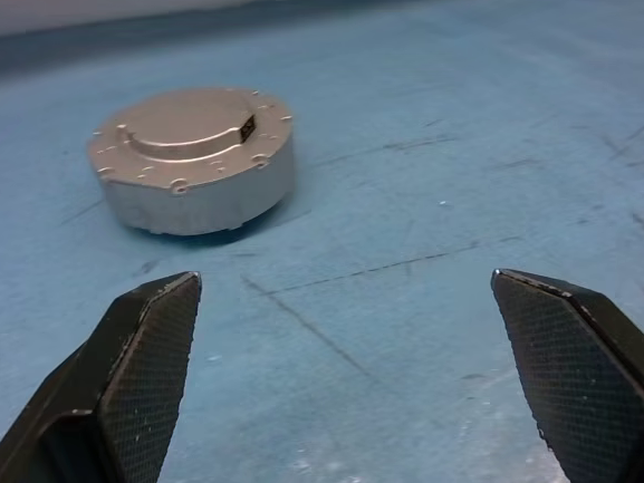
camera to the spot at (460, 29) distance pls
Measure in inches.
Maybe 16.1 in.
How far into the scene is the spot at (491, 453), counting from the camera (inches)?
It's about 5.1 in away.
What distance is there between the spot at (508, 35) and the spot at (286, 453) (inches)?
Approximately 15.8 in.
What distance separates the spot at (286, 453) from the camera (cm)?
I'd estimate 13.0 cm.
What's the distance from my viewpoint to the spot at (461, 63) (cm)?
34.9 cm or so.
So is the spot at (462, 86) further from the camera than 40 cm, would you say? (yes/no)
No
